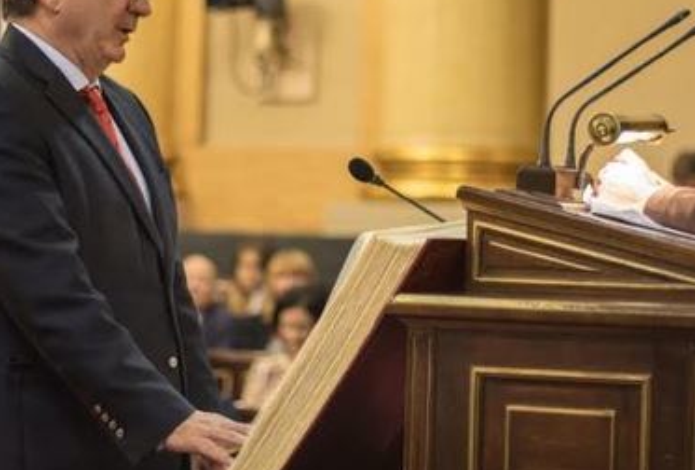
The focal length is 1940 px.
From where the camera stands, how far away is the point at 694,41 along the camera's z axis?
857cm

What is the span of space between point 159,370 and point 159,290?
11 centimetres

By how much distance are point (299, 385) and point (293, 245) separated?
741 centimetres

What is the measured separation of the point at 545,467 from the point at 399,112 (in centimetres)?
737

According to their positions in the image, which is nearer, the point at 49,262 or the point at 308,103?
the point at 49,262

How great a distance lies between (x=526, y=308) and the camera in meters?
1.88

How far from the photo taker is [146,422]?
2.31m

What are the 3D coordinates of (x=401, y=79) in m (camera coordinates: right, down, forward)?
(0.26, -0.74, 9.20)

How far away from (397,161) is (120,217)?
21.9 feet

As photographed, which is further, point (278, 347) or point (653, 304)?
point (278, 347)

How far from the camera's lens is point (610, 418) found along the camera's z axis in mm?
1866

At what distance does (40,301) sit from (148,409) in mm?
181

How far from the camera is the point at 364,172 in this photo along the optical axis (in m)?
2.46

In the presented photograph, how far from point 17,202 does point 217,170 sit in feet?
26.5

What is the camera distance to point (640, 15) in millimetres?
8622

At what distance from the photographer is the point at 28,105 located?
2.47 m

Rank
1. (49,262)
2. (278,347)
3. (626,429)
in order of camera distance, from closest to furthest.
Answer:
(626,429), (49,262), (278,347)

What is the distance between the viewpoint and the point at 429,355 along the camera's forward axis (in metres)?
1.92

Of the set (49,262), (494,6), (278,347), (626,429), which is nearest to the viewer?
(626,429)

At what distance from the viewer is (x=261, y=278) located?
907 cm

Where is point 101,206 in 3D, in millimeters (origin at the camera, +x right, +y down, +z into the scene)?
(-314, -37, 2495)

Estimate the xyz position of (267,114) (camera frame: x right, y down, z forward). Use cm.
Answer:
(-42, -64, 1030)

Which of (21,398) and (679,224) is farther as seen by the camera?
(21,398)
